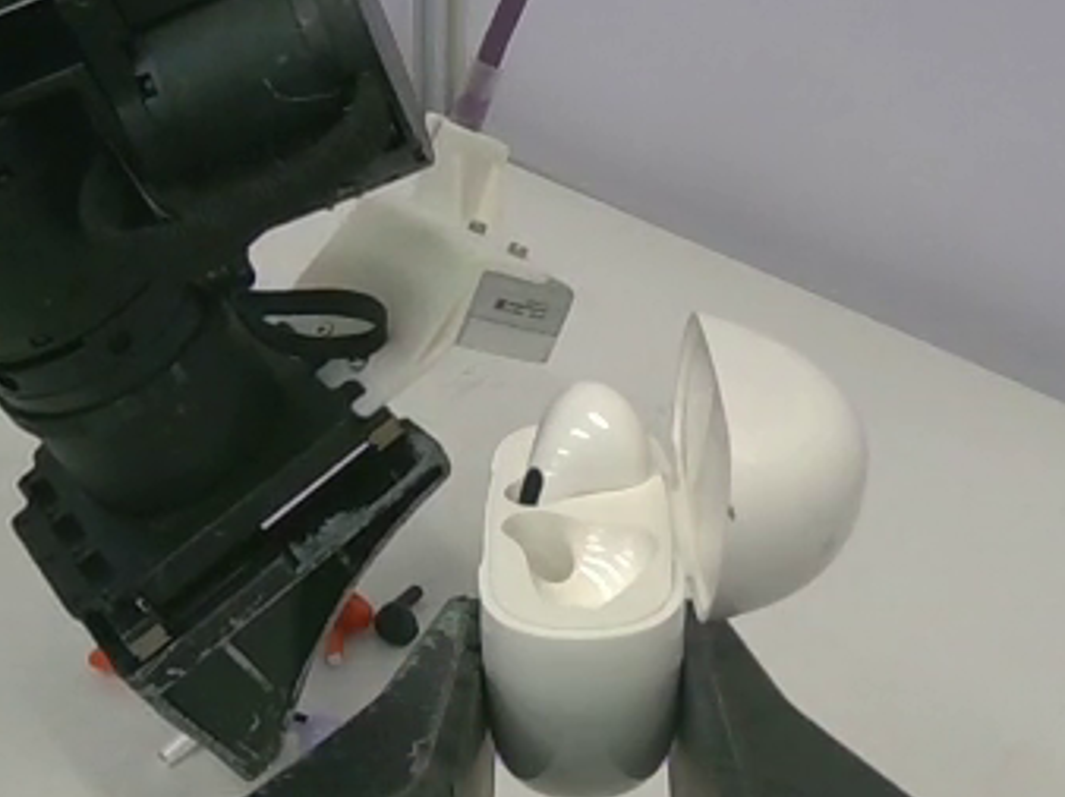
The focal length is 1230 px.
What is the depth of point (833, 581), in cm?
49.5
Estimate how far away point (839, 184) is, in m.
0.721
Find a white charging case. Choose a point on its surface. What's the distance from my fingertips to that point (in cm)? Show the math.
Where the fingertips would meet: pixel (588, 630), depth ≈ 14.9 cm
White charging case: pixel (745, 508), depth ≈ 11.2 cm
Forward = object depth - fingertip depth = 11.2 - 14.9 = -3.7 cm
Right of the fingertips ≈ 1.5 cm
Down from the fingertips ≈ -1.5 cm
Distance = √(forward² + right² + down²) = √((-3.7)² + 1.5² + (-1.5)²) = 4.3 cm
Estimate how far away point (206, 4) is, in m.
0.232
